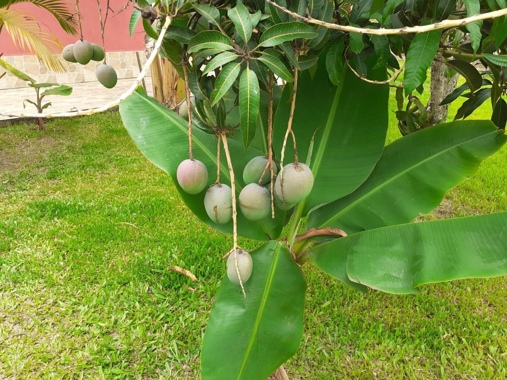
Exceeds 0.05 metres in width: the green unripe fruit located at (294, 183)?
yes
Can you tell me whether the tree trunk located at (439, 90) or the twig located at (234, 210) is closer to the camera?
the twig
Check the length of the twig located at (234, 210).
approximately 0.38 metres
Any idea how far the twig located at (234, 210) is from the tree trunk located at (439, 90)?
approximately 1.95 metres
